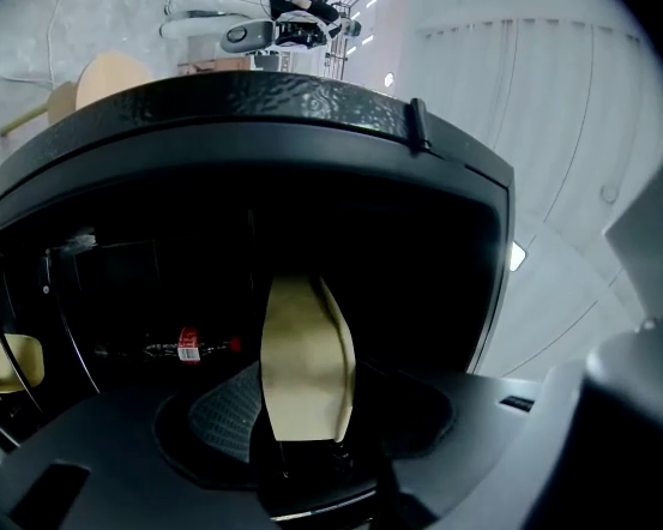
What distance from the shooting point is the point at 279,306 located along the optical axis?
0.344 feet

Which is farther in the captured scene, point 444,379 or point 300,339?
point 300,339

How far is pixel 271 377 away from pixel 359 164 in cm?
9.8

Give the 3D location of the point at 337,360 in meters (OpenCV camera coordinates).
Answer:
(0.004, 0.049, 0.088)

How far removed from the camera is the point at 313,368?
0.275ft

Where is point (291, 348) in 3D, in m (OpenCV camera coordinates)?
(-0.020, 0.043, 0.087)

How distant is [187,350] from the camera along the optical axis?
7.80 inches

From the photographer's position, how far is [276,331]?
0.093m

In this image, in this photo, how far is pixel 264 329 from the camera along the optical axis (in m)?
0.093

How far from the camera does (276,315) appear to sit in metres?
0.100

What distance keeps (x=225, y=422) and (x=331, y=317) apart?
7.3 centimetres

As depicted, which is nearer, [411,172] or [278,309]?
[411,172]

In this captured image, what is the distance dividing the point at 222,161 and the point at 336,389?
0.105m

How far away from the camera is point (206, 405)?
0.041m

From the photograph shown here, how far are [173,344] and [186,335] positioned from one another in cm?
2.5

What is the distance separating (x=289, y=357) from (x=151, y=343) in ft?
0.913

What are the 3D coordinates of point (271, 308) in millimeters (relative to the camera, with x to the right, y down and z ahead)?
(-36, 26, 103)

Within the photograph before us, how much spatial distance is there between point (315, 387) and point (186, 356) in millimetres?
244

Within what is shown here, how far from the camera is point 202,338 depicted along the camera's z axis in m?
0.219

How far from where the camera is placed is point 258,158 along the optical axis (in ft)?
0.133

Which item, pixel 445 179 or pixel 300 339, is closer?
pixel 445 179
